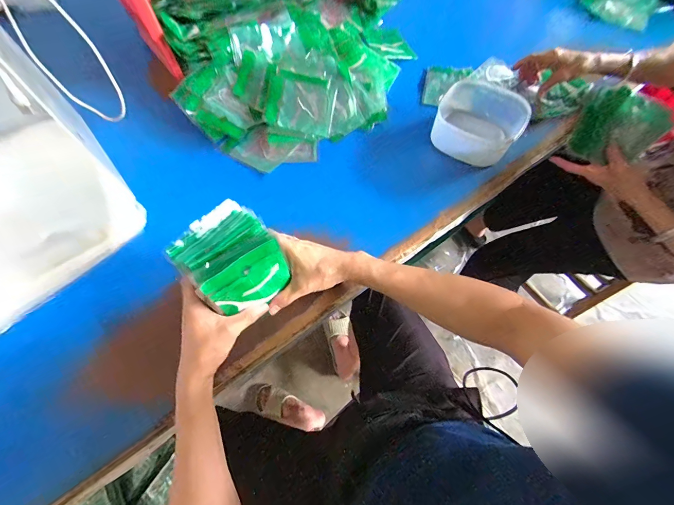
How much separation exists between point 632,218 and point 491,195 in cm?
28.0

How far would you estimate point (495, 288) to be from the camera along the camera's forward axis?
386mm

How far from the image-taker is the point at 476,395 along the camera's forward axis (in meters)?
0.541

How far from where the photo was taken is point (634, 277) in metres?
0.667

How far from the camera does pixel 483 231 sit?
128.4 centimetres

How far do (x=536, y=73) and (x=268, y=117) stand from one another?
636 mm

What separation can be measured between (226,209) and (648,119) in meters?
0.738

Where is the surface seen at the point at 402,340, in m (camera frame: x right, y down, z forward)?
(0.145, 0.195, 0.671)

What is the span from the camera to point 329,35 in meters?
0.753

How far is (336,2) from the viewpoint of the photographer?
0.800 metres

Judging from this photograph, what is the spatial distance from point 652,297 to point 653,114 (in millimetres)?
978

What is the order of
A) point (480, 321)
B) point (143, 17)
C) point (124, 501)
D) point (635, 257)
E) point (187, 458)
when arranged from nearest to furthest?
point (187, 458) → point (480, 321) → point (143, 17) → point (635, 257) → point (124, 501)

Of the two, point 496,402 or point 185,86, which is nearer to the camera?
point 185,86

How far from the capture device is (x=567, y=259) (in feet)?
2.589

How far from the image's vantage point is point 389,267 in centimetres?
42.5

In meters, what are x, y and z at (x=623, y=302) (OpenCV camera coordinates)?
(1.123, 0.195, 1.184)

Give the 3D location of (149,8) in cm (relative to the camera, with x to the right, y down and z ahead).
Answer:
(-32.7, -42.6, 52.8)

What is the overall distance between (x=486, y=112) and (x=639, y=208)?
1.100ft

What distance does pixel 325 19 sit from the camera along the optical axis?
0.773 metres

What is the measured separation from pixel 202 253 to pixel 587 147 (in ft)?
2.328

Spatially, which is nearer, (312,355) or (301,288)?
(301,288)

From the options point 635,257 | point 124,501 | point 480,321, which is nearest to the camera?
point 480,321

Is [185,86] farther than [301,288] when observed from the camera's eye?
Yes
